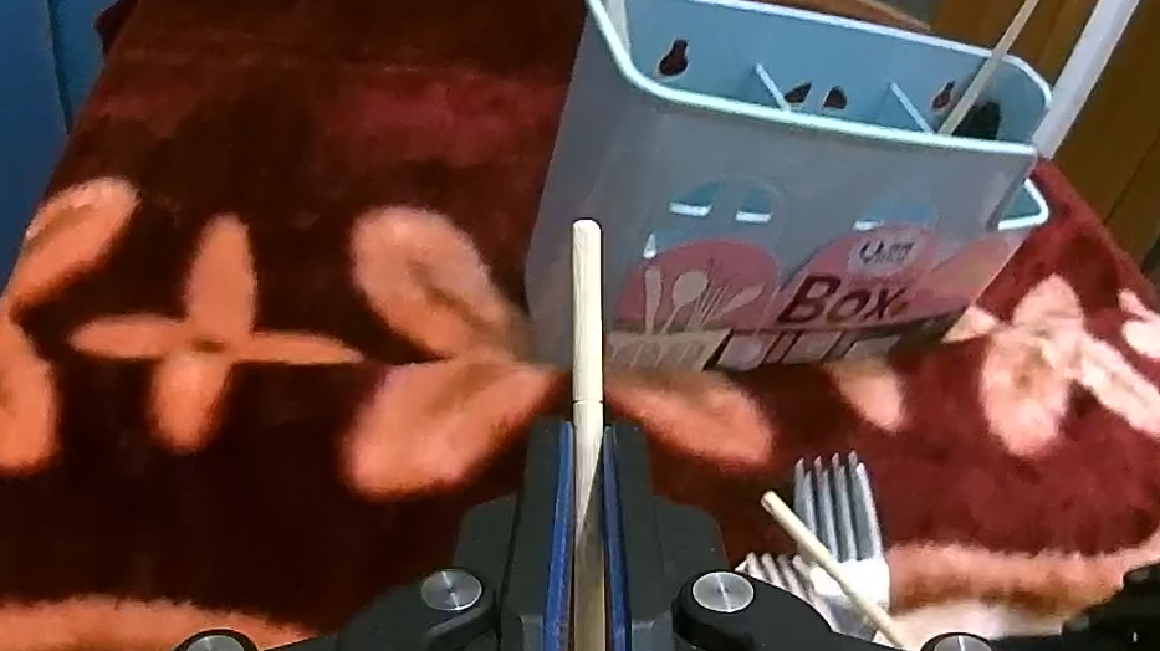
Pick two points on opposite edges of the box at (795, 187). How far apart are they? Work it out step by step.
Physical size ≈ 12.4 cm
Opposite edges: (765, 364), (825, 15)
Size in the image = sqrt((825 - 765)^2 + (364 - 15)^2) = 354 px
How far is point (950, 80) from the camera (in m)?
0.28
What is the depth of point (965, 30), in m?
1.43
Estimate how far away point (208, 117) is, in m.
0.30
